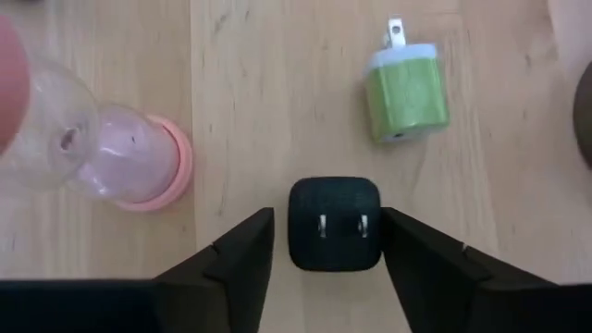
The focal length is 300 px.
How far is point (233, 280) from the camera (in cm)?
6.1
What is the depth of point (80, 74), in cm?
14.4
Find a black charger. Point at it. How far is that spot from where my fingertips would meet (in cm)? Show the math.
Where the fingertips would meet: pixel (327, 219), depth ~ 10.9 cm
Black charger: pixel (334, 224), depth ~ 9.6 cm
Forward = object depth - fingertip depth = 9.6 - 10.9 = -1.3 cm
Right of the fingertips ~ 0.1 cm
Down from the fingertips ~ 0.0 cm
Distance = sqrt(forward**2 + right**2 + down**2) = sqrt((-1.3)**2 + 0.1**2 + 0.0**2) = 1.3 cm
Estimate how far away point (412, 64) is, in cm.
11.7
